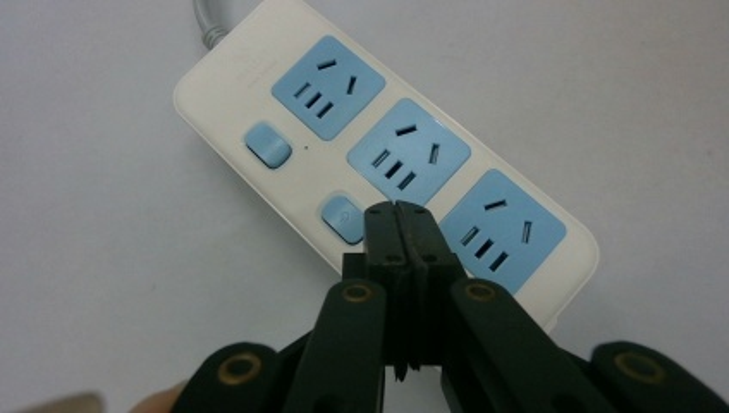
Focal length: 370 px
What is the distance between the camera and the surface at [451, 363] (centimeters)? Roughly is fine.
7 cm.
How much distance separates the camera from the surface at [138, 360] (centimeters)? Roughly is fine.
16 cm.
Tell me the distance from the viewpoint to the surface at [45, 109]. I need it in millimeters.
189 mm.
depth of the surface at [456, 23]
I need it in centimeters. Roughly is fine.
18 cm.
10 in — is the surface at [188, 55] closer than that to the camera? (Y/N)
Y.
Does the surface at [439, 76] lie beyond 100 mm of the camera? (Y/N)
Y.
